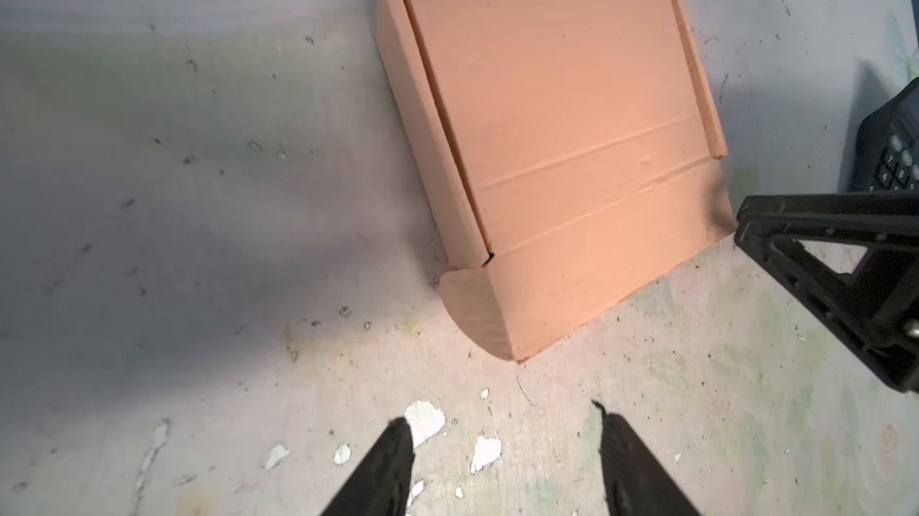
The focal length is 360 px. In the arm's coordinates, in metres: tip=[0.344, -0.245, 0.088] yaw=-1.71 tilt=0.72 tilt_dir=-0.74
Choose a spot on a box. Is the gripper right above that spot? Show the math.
Box: at (548, 83)
Where the gripper would land: (422, 363)
Gap right in the image ≈ 0.039 m
Gap up in the image ≈ 0.110 m
Image right, in the arm's axes = (cos(yaw), sin(yaw)) = (cos(-1.71), sin(-1.71)) = (-0.139, -0.990)
Image up, in the arm's axes = (-sin(yaw), cos(yaw)) = (0.990, -0.139)
Move = gap right · image right + gap up · image up = 0.039 · (-0.139, -0.990) + 0.110 · (0.990, -0.139) = (0.103, -0.054) m
New position = tip + move = (0.344, -0.245) + (0.103, -0.054) = (0.447, -0.299) m
Length of the move = √(0.103² + (-0.054)²) = 0.116 m
Lined up (within 0.02 m)? 0.116 ≥ 0.02, so no
